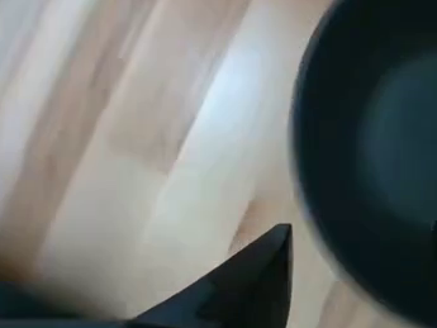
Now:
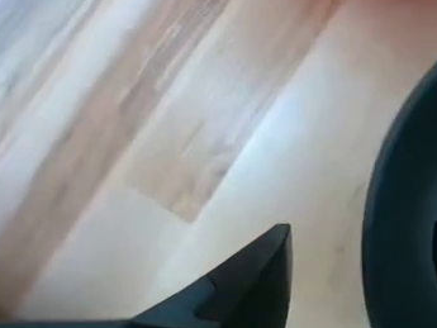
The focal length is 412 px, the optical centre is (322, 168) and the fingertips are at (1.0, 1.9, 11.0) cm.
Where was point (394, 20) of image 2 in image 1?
out of view
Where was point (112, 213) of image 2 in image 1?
[98, 175]
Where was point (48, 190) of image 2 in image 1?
[40, 163]
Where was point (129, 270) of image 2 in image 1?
[121, 224]
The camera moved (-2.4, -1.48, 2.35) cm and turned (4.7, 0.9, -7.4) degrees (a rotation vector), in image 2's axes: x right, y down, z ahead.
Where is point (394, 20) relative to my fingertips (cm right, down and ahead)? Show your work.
Match in image 1: out of view, so can't triangulate
Depth ≈ 19.2 cm
Right of the camera = (x − centre x) × depth ÷ focal length = (394 − 322) × 19.2 ÷ 412 = 3.4 cm
Down from the camera = (y − centre y) × depth ÷ focal length = (20 − 168) × 19.2 ÷ 412 = -6.9 cm
Offset = (right, down, depth) − fingertips = (3.4, -6.9, 19.2) − (1.0, 1.9, 11.0) = (2.4, -8.8, 8.2) cm
Would closing now pinch that exact spot? no
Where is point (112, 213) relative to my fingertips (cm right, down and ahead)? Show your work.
Match in image 1: (98, 175)
Lens distortion: small
Corrected for the turn = (98, 175) rotated by (-4.7, -0.9, 7.4) degrees = (88, 179)
Shift in y = 179 − 213 = -34 px
Pixels from centre = 179 − 168 = 11 px
Depth = (focal length × move down − pixels from centre × move ahead) ÷ shift = (412 × (-1.48) − 11 × 2.35) ÷ (-34) = (-609.76 − 25.85) ÷ (-34) = -635.61 ÷ (-34) = 18.7 cm
Right of the camera ≈ -9.7 cm
Down from the camera ≈ 2.0 cm
Offset = (right, down, depth) − fingertips = (-9.7, 2.0, 18.7) − (1.0, 1.9, 11.0) = (-10.7, 0.1, 7.7) cm
Would closing now pinch that exact spot? no
